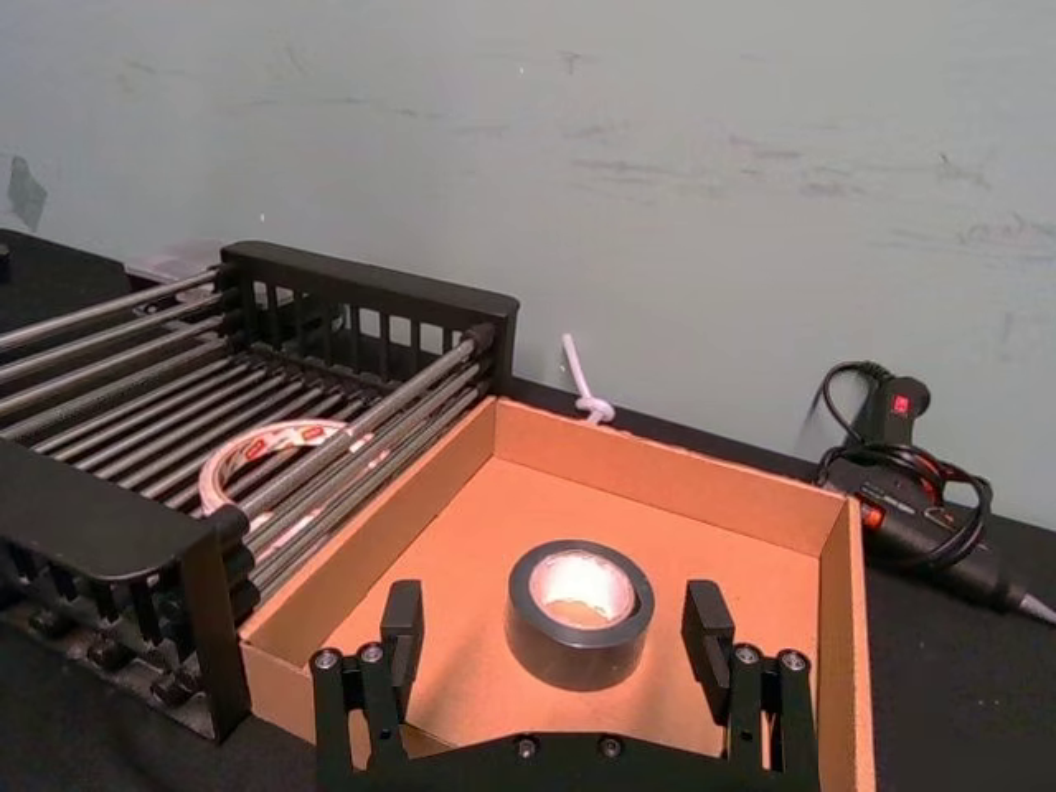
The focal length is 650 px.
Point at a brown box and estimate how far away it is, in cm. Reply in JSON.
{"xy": [522, 477], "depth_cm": 37.7}
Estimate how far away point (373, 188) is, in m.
0.496
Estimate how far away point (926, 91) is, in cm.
32.5
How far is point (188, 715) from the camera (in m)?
0.226
